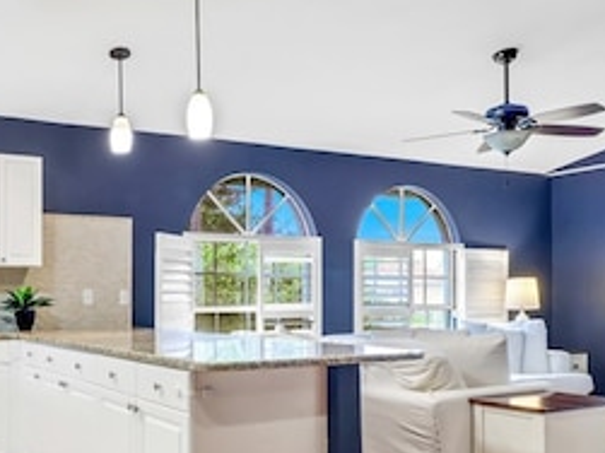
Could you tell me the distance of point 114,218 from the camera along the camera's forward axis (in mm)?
5842

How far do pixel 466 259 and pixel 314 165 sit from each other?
83.3 inches

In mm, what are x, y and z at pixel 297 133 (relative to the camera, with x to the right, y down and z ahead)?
(-81, -779, 6784)

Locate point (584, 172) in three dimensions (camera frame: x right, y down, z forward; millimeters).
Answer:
(2915, -513, 8904)

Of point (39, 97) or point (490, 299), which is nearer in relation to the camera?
point (39, 97)

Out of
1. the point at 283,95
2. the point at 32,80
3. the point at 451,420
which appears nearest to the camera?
the point at 451,420

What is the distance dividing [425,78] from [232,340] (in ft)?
10.4

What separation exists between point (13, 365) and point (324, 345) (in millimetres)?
2333

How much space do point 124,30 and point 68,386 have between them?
2213 mm

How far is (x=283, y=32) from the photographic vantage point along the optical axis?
16.5ft

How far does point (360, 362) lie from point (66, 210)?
3.40 meters

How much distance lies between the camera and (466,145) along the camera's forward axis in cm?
781

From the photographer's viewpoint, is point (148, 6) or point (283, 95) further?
point (283, 95)

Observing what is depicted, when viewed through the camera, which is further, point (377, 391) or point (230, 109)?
point (230, 109)

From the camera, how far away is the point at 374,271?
300 inches

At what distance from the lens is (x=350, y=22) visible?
504cm

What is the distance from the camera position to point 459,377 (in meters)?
4.29

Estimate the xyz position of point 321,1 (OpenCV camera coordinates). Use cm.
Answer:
(7, -129, 472)

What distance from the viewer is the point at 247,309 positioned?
669cm

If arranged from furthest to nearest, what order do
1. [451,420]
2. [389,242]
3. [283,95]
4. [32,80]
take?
1. [389,242]
2. [283,95]
3. [32,80]
4. [451,420]

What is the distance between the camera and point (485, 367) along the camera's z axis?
14.7 feet

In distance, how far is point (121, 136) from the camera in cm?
401

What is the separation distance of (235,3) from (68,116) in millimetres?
1765
